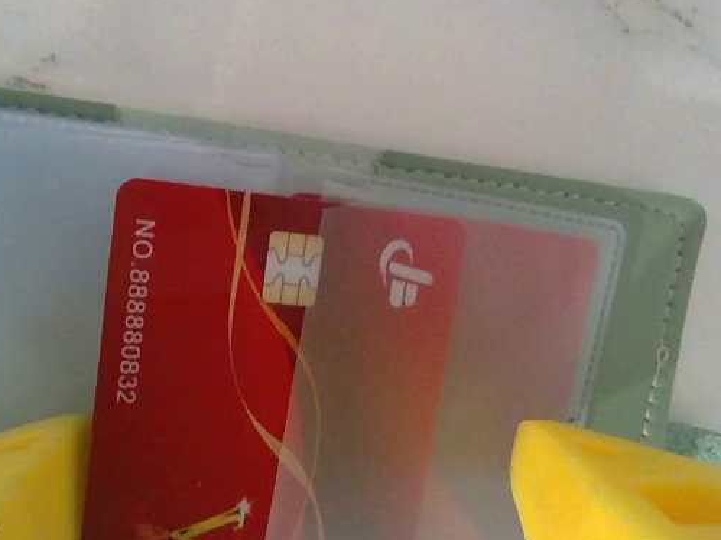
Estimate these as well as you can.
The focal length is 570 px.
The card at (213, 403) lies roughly 2.1 cm from the fingertips.
